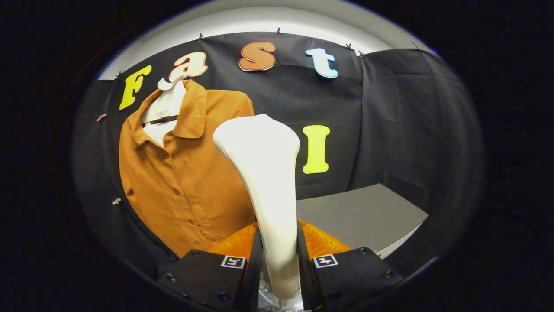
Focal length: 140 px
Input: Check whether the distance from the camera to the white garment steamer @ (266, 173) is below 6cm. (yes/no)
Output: No.
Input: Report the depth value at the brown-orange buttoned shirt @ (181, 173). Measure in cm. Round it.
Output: 25cm.
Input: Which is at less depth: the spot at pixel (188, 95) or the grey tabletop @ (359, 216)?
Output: The spot at pixel (188, 95).
